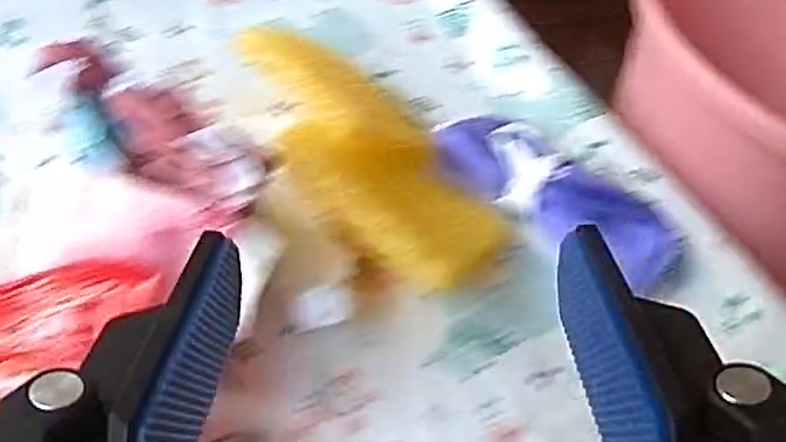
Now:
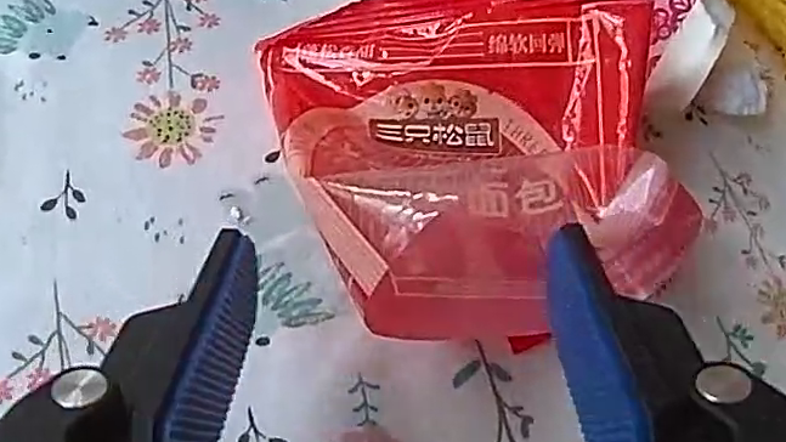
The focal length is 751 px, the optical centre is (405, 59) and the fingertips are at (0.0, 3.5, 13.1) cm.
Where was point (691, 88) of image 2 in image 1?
[240, 323]
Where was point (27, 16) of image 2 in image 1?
out of view
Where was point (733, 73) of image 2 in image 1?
[307, 290]
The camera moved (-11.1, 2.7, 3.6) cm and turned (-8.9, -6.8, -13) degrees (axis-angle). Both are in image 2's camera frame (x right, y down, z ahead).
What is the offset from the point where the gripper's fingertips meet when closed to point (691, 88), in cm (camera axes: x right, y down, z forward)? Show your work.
Same point in image 1: (240, 323)
Lens distortion: too large to triangulate
Estimated depth ≈ 18.6 cm
Right of the camera ≈ 7.5 cm
Down from the camera ≈ 0.7 cm
Offset = (right, down, depth) - fingertips = (7.5, 0.7, 18.6) - (0.0, 3.5, 13.1) = (7.5, -2.8, 5.5) cm
Would the fingertips close on that exact spot? no
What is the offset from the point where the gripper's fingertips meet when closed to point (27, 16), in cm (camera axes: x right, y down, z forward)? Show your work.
Same point in image 1: out of view, so can't triangulate
Estimated depth ≈ 17.6 cm
Right of the camera ≈ -9.8 cm
Down from the camera ≈ -1.1 cm
Offset = (right, down, depth) - fingertips = (-9.8, -1.1, 17.6) - (0.0, 3.5, 13.1) = (-9.8, -4.6, 4.5) cm
Would the fingertips close on that exact spot? no
